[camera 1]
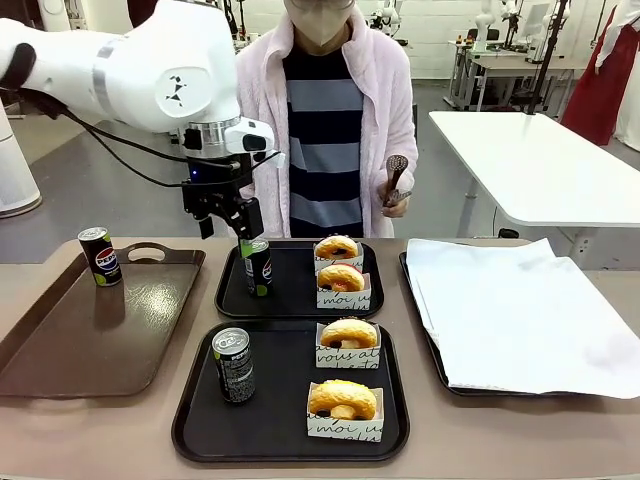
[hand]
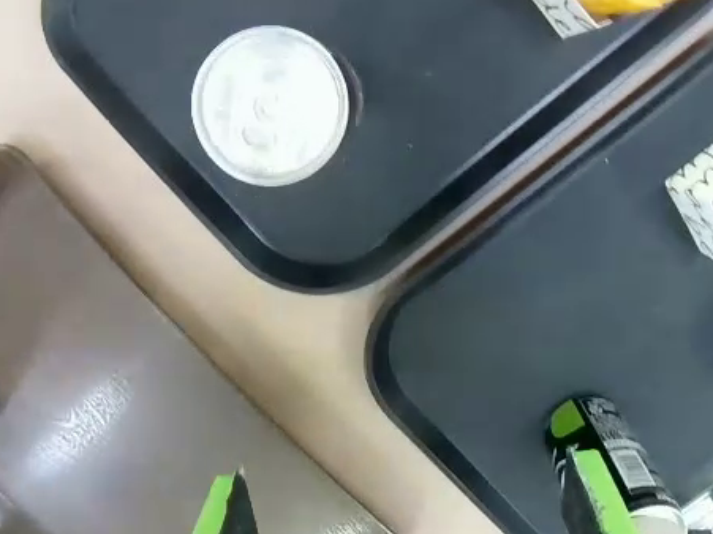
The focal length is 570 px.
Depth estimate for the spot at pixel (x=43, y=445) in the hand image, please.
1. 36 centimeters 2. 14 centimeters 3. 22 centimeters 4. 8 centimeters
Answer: 1. 36 centimeters
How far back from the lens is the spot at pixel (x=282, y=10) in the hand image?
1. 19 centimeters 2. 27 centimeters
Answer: 2. 27 centimeters
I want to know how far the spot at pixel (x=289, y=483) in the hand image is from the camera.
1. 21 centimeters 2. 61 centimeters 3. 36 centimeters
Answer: 3. 36 centimeters
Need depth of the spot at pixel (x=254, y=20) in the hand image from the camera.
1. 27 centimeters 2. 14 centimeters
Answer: 1. 27 centimeters
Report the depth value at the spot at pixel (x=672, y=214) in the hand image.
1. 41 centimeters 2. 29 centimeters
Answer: 2. 29 centimeters
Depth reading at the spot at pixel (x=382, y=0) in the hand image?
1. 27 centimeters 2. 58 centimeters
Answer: 1. 27 centimeters
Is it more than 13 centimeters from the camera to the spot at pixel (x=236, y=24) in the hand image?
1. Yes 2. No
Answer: 1. Yes
